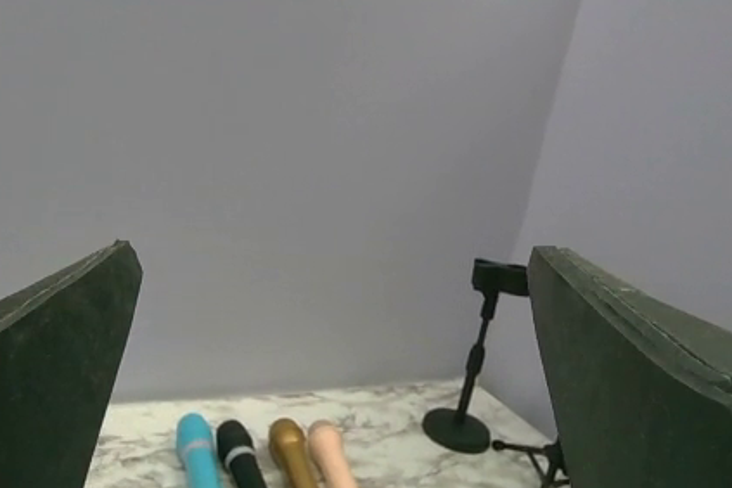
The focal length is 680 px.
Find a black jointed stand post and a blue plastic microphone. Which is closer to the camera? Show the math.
Black jointed stand post: at (455, 430), depth ≈ 105.5 cm
Blue plastic microphone: at (194, 431), depth ≈ 84.3 cm
Comparison: 84.3 < 105.5
Answer: blue plastic microphone
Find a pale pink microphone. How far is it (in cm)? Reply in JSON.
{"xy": [324, 440], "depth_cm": 89.3}
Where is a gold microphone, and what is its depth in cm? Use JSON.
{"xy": [286, 435], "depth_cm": 88.1}
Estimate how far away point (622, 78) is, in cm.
112.1
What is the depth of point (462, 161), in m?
1.156
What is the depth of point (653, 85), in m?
1.073
